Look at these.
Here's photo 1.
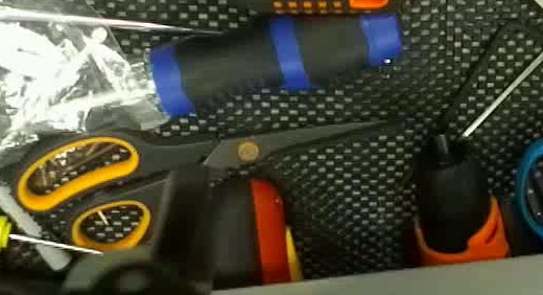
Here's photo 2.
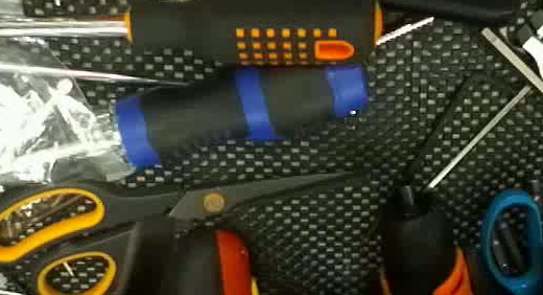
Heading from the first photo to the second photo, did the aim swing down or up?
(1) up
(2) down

(1)

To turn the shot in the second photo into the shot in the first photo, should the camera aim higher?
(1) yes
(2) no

(2)

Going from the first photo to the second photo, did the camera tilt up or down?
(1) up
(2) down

(1)

